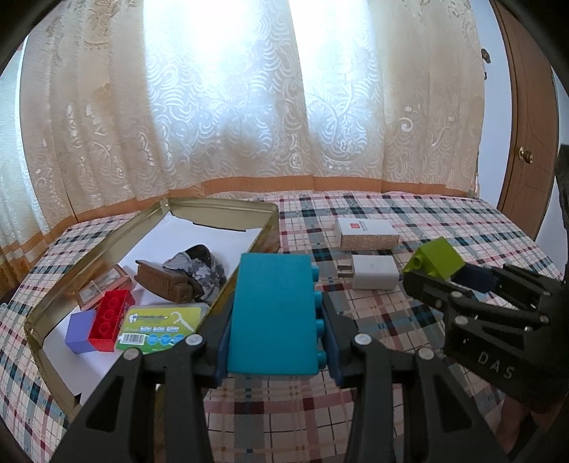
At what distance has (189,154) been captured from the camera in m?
0.352

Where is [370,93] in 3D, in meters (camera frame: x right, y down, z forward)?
(0.158, -0.259, 0.286)

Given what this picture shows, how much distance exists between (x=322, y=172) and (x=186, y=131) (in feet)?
0.872

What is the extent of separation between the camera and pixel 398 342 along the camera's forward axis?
0.151 m

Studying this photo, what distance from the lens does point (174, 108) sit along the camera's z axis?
0.935ft

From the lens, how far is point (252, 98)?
0.303 m

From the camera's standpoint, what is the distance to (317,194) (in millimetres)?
398

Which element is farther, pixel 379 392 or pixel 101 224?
pixel 101 224

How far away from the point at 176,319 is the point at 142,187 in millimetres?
344

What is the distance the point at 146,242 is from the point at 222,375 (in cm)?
26.4

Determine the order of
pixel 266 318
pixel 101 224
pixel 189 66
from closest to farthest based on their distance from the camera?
pixel 266 318, pixel 189 66, pixel 101 224

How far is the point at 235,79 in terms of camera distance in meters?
0.290

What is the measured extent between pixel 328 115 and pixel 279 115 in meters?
0.086

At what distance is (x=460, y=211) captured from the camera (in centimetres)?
34.9

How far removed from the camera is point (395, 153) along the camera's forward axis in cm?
36.8

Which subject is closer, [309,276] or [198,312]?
[309,276]

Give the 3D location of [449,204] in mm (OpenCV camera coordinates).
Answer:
(387, -89, 377)
